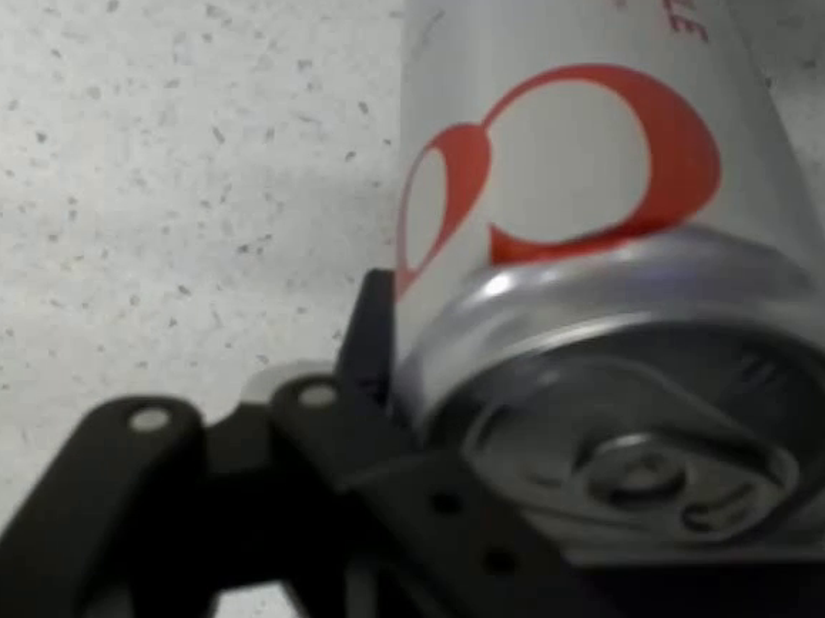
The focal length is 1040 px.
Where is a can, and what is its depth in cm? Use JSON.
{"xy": [640, 345], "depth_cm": 11.9}
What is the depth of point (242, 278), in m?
0.25
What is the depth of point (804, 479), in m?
0.13
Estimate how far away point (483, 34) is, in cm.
15.8
